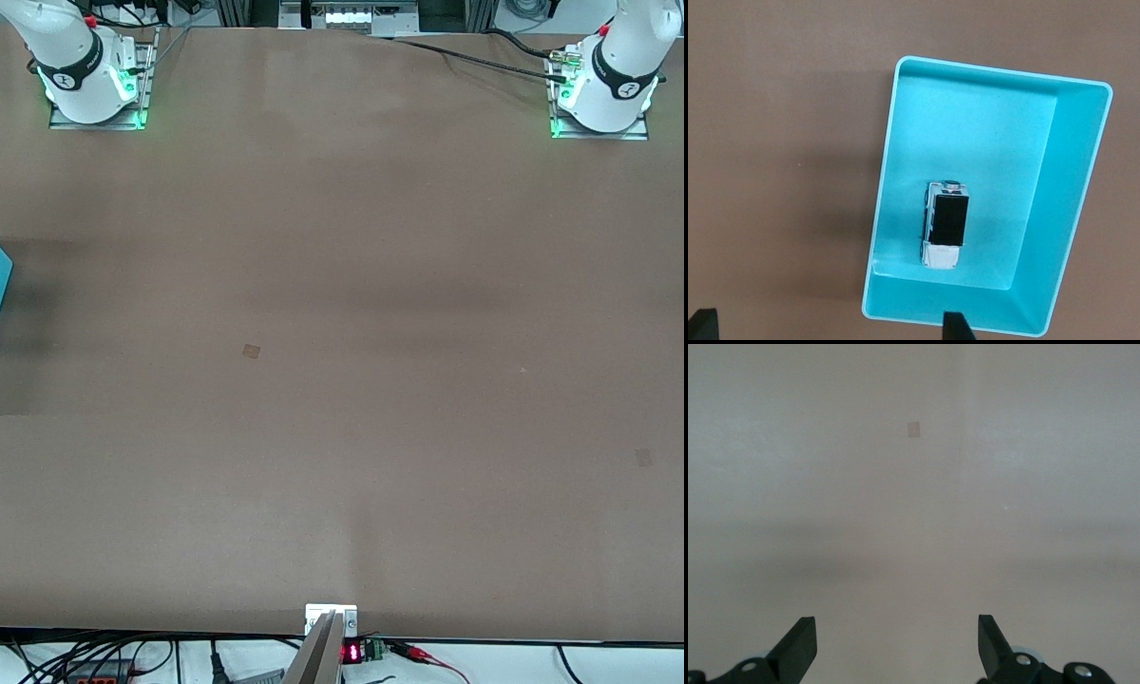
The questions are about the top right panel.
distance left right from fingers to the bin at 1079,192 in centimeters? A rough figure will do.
Right 27 centimeters.
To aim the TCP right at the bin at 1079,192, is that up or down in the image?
Up.
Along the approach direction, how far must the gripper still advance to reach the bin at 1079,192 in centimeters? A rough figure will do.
28 centimeters.
